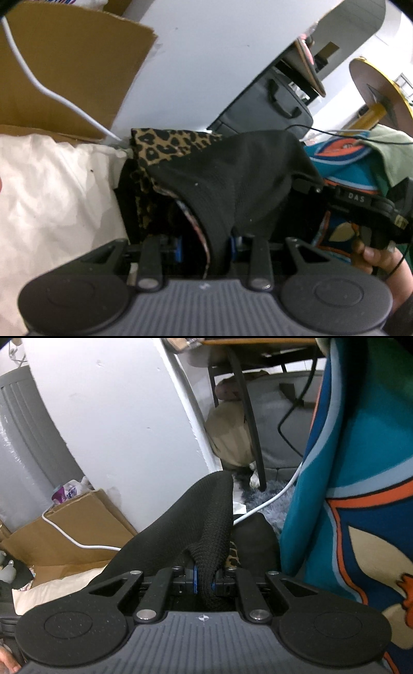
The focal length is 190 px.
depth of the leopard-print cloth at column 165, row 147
About 25.2 cm
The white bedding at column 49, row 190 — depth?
About 16.6 cm
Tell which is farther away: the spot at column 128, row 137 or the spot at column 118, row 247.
The spot at column 128, row 137
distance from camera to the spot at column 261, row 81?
About 48.7 cm
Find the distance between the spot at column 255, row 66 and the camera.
About 27.7 cm
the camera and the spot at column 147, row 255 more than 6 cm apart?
Yes
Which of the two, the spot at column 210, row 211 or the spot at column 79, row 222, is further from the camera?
The spot at column 79, row 222
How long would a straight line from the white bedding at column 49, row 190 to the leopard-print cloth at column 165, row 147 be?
About 16.3 cm
